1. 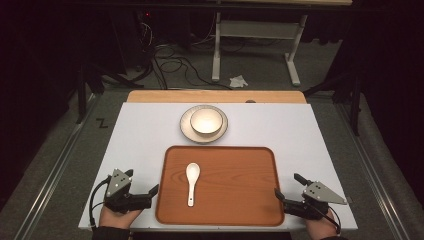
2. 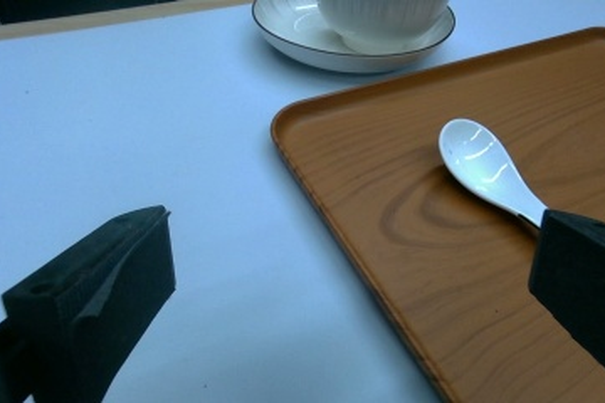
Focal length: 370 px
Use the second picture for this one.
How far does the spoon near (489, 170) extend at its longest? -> 0.078 metres
